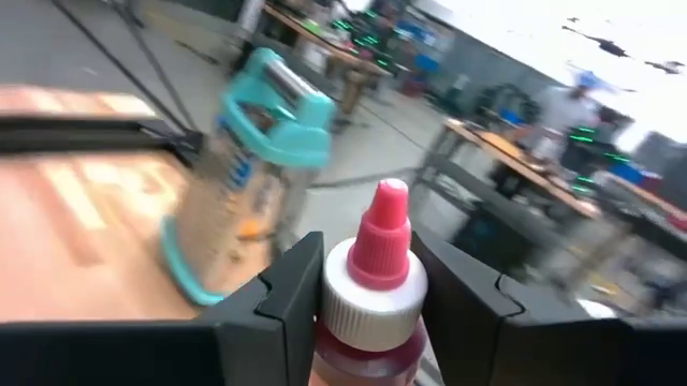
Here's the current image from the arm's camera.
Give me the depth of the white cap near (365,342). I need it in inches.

Estimated at 3.3 inches.

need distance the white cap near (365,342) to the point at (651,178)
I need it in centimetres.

That's roughly 356.9 centimetres.

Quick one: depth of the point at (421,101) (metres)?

The point at (421,101) sits about 4.998 metres away.

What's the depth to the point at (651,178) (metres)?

Maybe 2.702 metres.

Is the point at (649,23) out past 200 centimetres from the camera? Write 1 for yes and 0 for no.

1

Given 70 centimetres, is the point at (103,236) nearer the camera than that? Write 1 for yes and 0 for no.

1

